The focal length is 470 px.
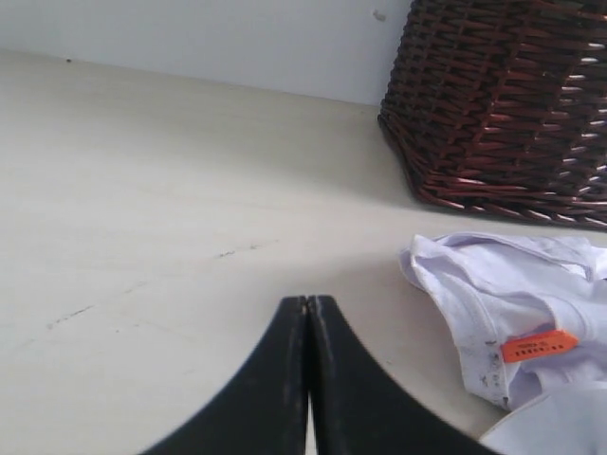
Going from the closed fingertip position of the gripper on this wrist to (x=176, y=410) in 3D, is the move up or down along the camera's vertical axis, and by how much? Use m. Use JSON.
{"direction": "down", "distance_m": 0.085}

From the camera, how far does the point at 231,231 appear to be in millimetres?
407

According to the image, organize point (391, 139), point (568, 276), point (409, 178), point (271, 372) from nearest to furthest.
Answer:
point (271, 372)
point (568, 276)
point (409, 178)
point (391, 139)

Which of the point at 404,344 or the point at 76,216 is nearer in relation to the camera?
the point at 404,344

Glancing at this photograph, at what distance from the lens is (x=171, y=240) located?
383mm

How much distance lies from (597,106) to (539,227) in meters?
0.14

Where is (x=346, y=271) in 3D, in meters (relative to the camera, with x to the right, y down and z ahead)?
(0.038, 0.055, 0.393)

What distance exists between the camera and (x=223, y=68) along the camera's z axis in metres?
0.67

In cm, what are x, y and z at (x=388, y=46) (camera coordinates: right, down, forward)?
(12.3, -22.7, 66.8)

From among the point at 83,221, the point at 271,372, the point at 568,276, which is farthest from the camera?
the point at 83,221

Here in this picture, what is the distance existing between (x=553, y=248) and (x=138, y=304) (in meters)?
0.30

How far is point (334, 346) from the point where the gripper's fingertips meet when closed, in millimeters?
31

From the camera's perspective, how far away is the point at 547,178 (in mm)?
472

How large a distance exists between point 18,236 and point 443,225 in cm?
37.9

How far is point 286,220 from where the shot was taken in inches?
17.17

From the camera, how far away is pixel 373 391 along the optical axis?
7.4 cm

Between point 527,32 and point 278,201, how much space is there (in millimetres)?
258

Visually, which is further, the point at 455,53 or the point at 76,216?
the point at 455,53

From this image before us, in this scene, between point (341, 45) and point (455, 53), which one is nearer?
point (455, 53)

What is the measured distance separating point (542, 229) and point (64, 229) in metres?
0.47

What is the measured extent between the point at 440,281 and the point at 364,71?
439 millimetres

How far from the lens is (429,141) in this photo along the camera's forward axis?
49.5 cm

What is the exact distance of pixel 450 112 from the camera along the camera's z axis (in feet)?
1.50

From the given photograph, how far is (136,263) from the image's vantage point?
0.35 meters

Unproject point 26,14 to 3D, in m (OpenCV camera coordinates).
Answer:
(-0.353, -0.246, 0.604)

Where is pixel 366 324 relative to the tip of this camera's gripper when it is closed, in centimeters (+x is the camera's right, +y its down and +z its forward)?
(4.7, 5.6, 22.9)

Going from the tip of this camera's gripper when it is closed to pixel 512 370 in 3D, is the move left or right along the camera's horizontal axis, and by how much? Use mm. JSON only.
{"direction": "right", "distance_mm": 133}
